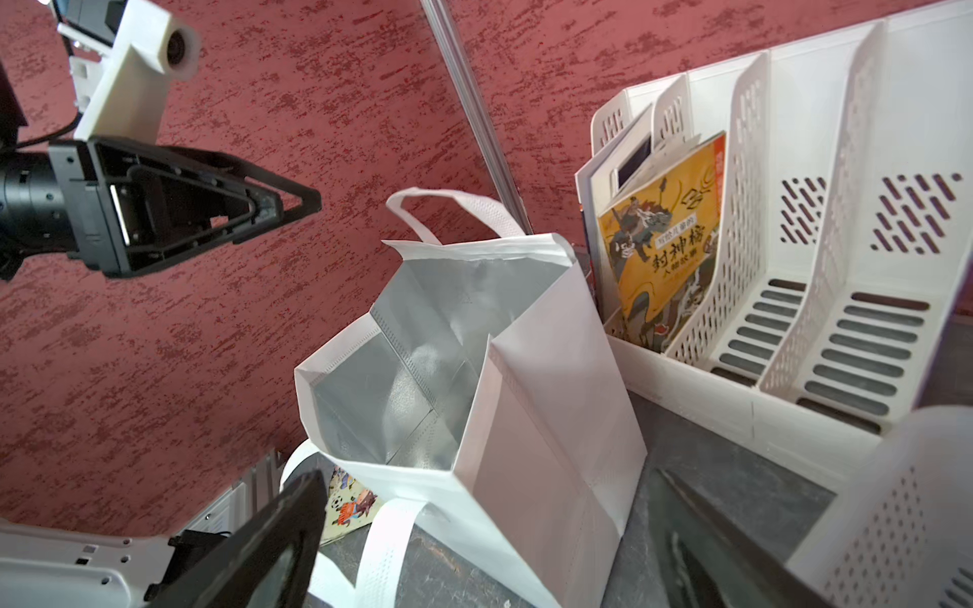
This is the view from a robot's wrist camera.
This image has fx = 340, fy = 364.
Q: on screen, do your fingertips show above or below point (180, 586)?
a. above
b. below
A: a. above
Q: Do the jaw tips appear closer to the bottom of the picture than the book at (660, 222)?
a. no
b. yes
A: b. yes
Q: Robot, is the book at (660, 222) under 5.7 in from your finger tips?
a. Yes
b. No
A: b. No
